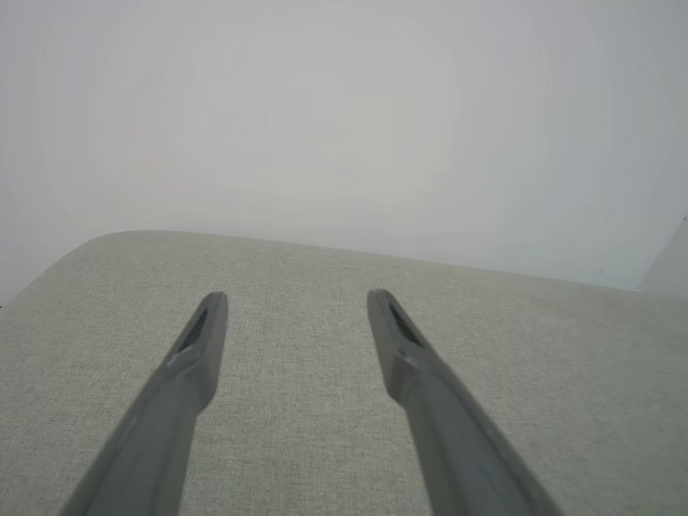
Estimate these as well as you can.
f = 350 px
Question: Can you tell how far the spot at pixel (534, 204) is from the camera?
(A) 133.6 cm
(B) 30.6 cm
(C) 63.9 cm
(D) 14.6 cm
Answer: (C)

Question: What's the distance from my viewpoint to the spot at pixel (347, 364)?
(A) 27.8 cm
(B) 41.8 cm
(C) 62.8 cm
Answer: (A)

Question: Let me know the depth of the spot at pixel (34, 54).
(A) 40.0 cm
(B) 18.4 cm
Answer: (A)

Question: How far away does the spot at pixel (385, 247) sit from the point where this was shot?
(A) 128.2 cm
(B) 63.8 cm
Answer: (B)

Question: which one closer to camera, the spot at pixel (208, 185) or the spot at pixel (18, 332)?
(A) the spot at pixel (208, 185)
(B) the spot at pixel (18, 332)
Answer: (B)

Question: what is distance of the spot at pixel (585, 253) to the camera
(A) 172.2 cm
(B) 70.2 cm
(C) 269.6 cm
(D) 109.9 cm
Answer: (B)

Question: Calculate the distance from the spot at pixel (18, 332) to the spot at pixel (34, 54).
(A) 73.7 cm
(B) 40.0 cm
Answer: (B)

